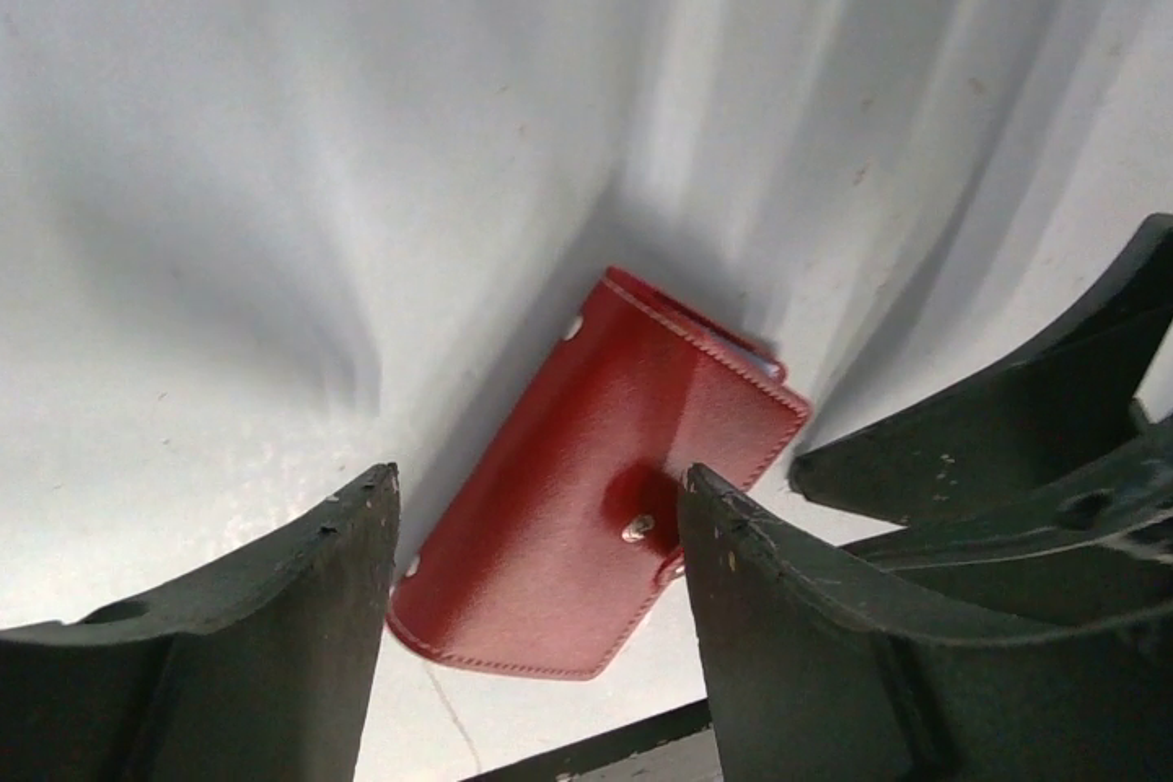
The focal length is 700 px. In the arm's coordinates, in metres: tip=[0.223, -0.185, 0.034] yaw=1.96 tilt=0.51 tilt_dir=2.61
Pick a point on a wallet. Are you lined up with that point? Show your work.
Wallet: pixel (658, 395)
Spot straight below the gripper: (496, 418)
Error right in the image ≈ 0.035 m
Error up in the image ≈ 0.006 m
Image right, in the arm's axes = (cos(yaw), sin(yaw)) = (cos(1.96), sin(1.96)) = (-0.379, 0.925)
Image up, in the arm's axes = (-sin(yaw), cos(yaw)) = (-0.925, -0.379)
Move = error right × image right + error up × image up = 0.035 × (-0.379, 0.925) + 0.006 × (-0.925, -0.379) = (-0.019, 0.030) m
Goal = tip + move = (0.223, -0.185) + (-0.019, 0.030) = (0.204, -0.155) m
Distance to move = √((-0.019)² + 0.030²) = 0.036 m
Lined up (within 0.02 m)? 0.036 ≥ 0.02, so no
